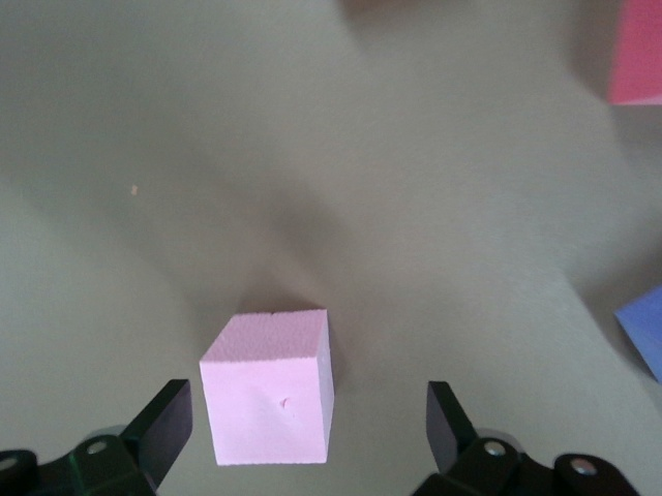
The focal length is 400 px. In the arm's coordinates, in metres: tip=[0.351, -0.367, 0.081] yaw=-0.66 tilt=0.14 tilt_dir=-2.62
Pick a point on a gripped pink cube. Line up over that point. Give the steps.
Gripped pink cube: at (265, 369)
Spot straight below the gripper: (316, 367)
Offset right in the image ≈ -0.025 m
Offset up in the image ≈ 0.000 m
Image right, in the arm's axes = (cos(yaw), sin(yaw)) = (cos(-0.66), sin(-0.66)) = (0.790, -0.613)
Image up, in the arm's axes = (-sin(yaw), cos(yaw)) = (0.613, 0.790)
Move = offset right · image right + offset up · image up = -0.025 · (0.790, -0.613) + 0.000 · (0.613, 0.790) = (-0.020, 0.015) m
New position = tip + move = (0.351, -0.367) + (-0.020, 0.015) = (0.331, -0.352) m
Length of the move = √((-0.020)² + 0.015²) = 0.025 m
Lined up already (within 0.02 m)? 0.025 ≥ 0.02, so no
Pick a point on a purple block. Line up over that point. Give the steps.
Purple block: at (639, 317)
Spot straight below the gripper: (316, 367)
Offset right in the image ≈ 0.183 m
Offset up in the image ≈ 0.006 m
Image right, in the arm's axes = (cos(yaw), sin(yaw)) = (cos(-0.66), sin(-0.66)) = (0.790, -0.613)
Image up, in the arm's axes = (-sin(yaw), cos(yaw)) = (0.613, 0.790)
Move = offset right · image right + offset up · image up = 0.183 · (0.790, -0.613) + 0.006 · (0.613, 0.790) = (0.148, -0.107) m
New position = tip + move = (0.351, -0.367) + (0.148, -0.107) = (0.499, -0.474) m
Length of the move = √(0.148² + (-0.107)²) = 0.183 m
Lined up already (within 0.02 m)? 0.183 ≥ 0.02, so no
